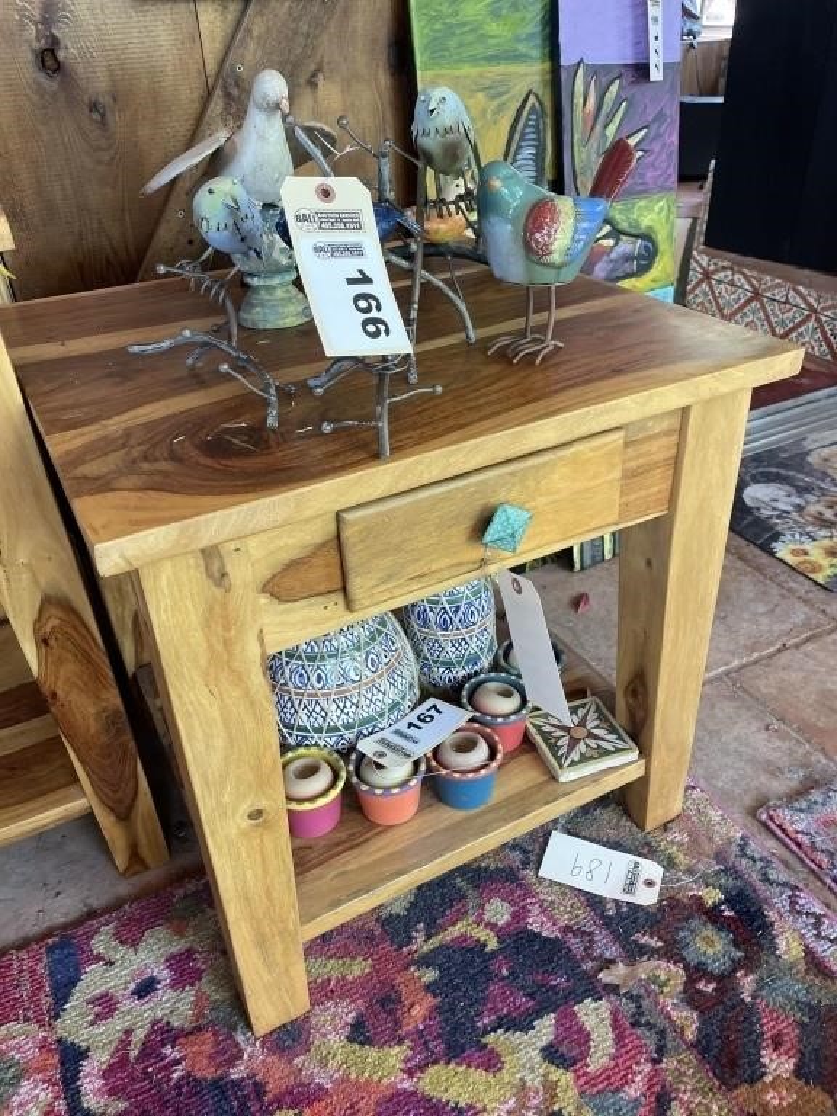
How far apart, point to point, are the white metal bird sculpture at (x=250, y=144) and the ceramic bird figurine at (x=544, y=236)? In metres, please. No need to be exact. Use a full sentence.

The segment joining the white metal bird sculpture at (x=250, y=144) and the ceramic bird figurine at (x=544, y=236) has a length of 0.26 m.

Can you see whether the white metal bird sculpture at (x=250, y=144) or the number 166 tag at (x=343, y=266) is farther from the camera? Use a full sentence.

Of the white metal bird sculpture at (x=250, y=144) and the number 166 tag at (x=343, y=266), the one sitting further away is the white metal bird sculpture.

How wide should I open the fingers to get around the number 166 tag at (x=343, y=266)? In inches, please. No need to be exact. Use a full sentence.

To fit around the number 166 tag at (x=343, y=266), the fingers should spread 2 in.

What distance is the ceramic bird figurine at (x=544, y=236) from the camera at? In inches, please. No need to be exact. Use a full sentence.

The z-distance from the camera to the ceramic bird figurine at (x=544, y=236) is 38 in.

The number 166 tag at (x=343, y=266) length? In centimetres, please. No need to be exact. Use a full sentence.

The longest visible dimension of the number 166 tag at (x=343, y=266) is 13 cm.

